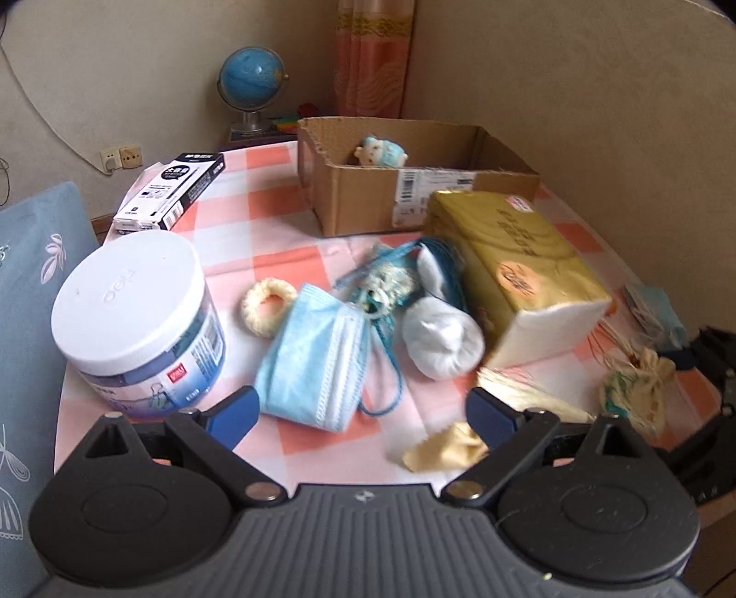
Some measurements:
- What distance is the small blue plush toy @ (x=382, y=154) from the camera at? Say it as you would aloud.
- thirty-four centimetres
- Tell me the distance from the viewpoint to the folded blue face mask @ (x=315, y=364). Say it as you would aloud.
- eighteen centimetres
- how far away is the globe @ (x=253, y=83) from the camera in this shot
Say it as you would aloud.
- eighty-one centimetres
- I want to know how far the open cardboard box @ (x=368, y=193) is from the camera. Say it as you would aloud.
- twenty-seven centimetres
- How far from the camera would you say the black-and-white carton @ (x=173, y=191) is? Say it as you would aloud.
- thirty-one centimetres
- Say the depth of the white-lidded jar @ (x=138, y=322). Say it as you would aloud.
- fourteen centimetres
